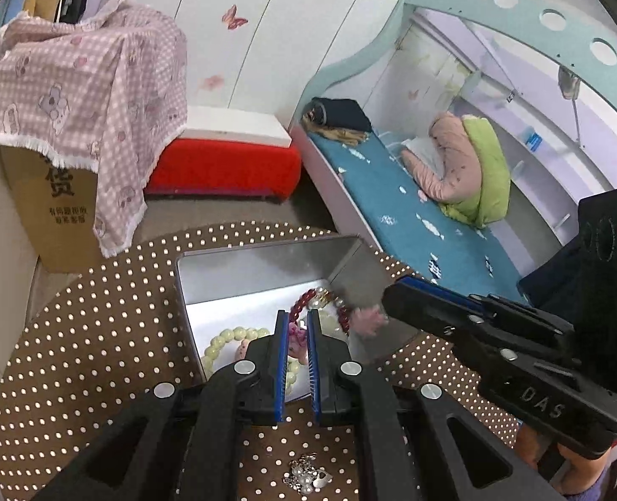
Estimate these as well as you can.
Can you tell how far the spot at pixel (249, 117) is from the camera? -> roughly 47.0 inches
Can you tell how far the spot at pixel (264, 91) is from the camera? -> roughly 47.3 inches
Can you tell how far the spot at pixel (375, 186) is from the camera? -> roughly 43.5 inches
Can you tell how far the spot at pixel (227, 36) is from the camera? -> roughly 34.6 inches
Can you tell how far the spot at pixel (165, 195) is from the camera? -> roughly 45.0 inches
Can you tell how far the spot at pixel (181, 121) is from the camera? -> roughly 35.8 inches
Depth reading at the spot at pixel (121, 189)? -> roughly 19.3 inches
